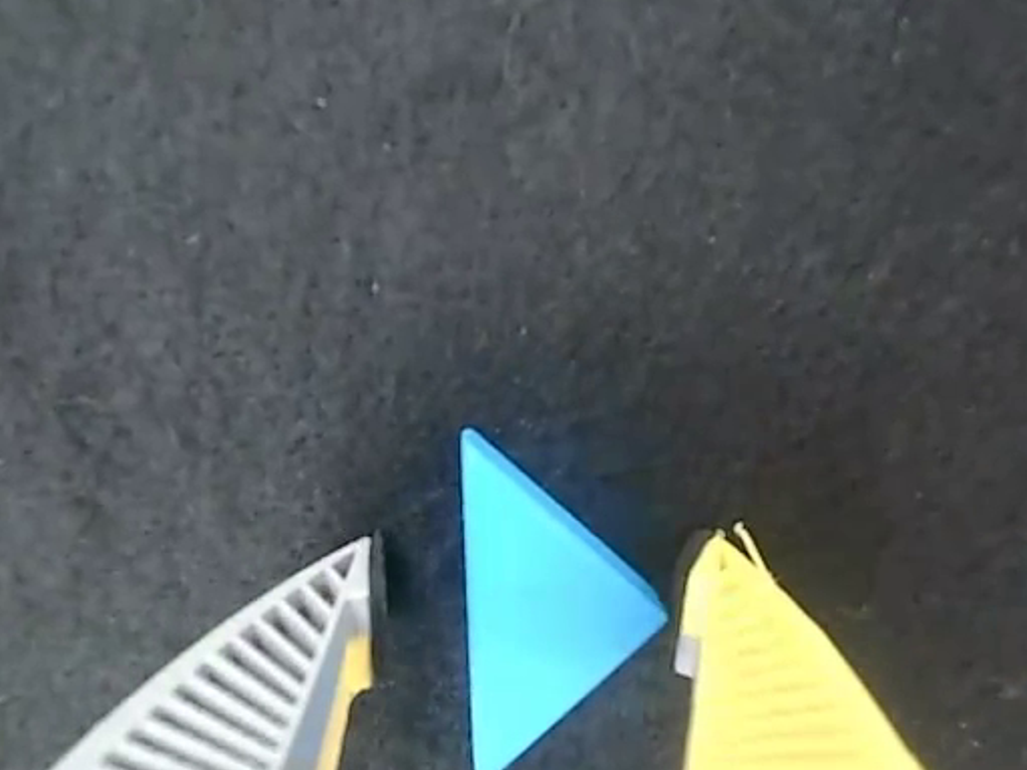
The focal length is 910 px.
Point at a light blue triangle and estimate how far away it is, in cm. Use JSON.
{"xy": [543, 632], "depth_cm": 11.7}
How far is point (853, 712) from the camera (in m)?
0.091
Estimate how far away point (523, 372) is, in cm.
11.0
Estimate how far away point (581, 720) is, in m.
0.123
